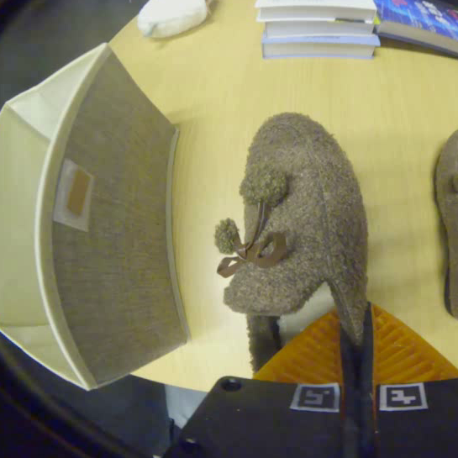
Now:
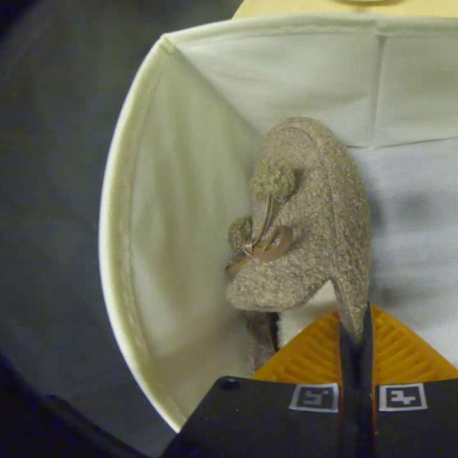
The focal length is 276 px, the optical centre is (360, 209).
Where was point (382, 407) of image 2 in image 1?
on the gripper
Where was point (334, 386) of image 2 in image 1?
on the gripper
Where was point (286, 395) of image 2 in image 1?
on the gripper
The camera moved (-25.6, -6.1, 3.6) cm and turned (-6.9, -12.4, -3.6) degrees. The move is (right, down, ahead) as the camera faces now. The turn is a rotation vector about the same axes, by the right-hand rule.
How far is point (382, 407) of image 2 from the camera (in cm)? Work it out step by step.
In image 1: it moves with the camera, so can't triangulate
Depth by eye ≈ 5.7 cm
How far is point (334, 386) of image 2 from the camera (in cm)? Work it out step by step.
In image 1: it moves with the camera, so can't triangulate
Depth by eye ≈ 6.7 cm
